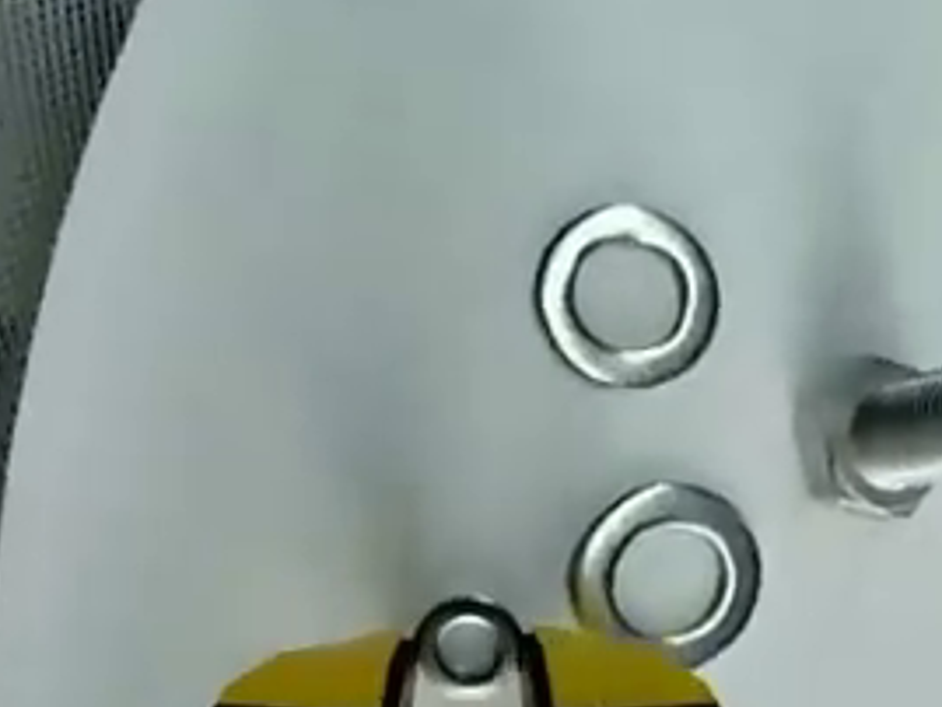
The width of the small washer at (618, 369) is 36 mm.
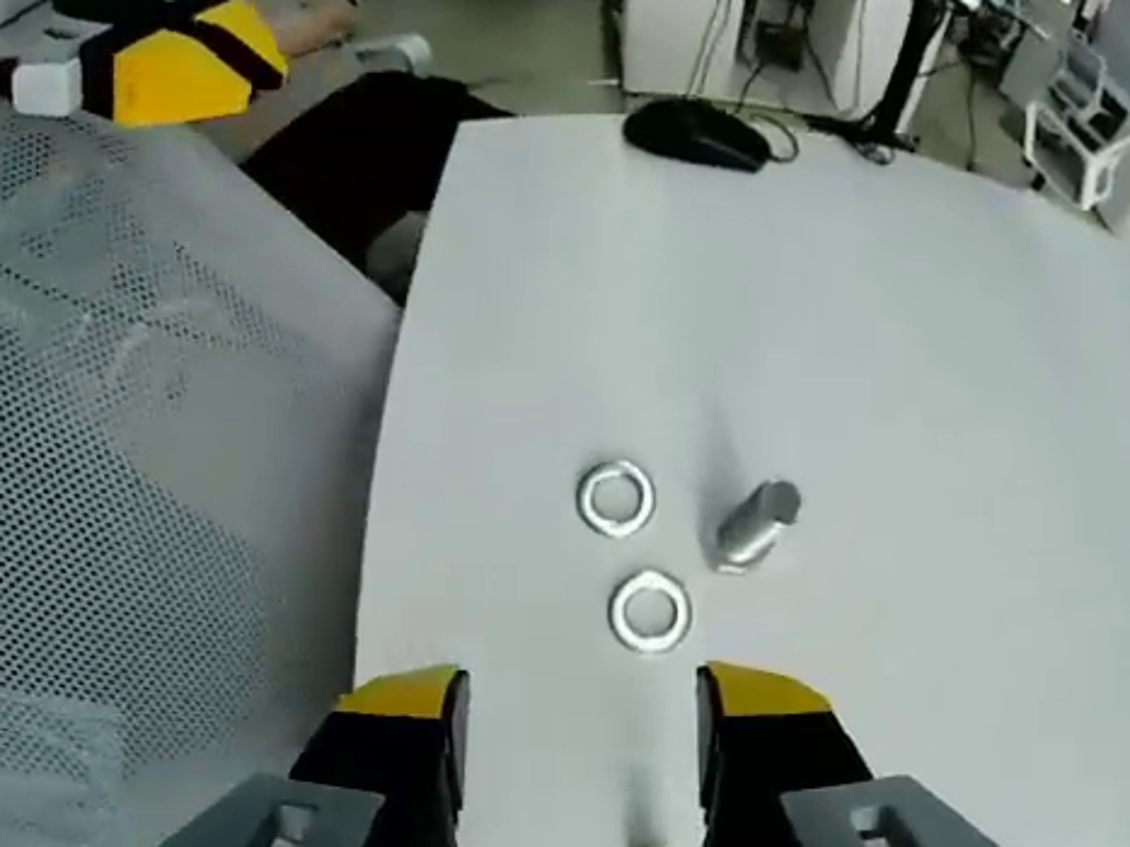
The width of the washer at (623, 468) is 35 mm.
